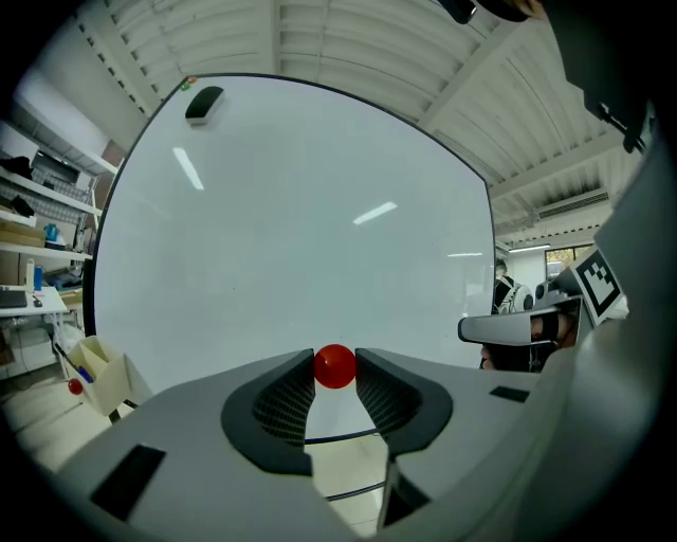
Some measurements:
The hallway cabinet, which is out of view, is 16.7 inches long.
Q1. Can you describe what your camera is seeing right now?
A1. My gripper is holding a red ball-like object in front of a large whiteboard, in a room with shelves on the left and a white beamed ceiling.

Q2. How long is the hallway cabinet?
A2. The hallway cabinet is 16.7 inches long.

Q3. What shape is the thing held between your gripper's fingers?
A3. It looks round, like a ball.

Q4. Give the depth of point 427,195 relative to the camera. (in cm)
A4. 37.0 cm

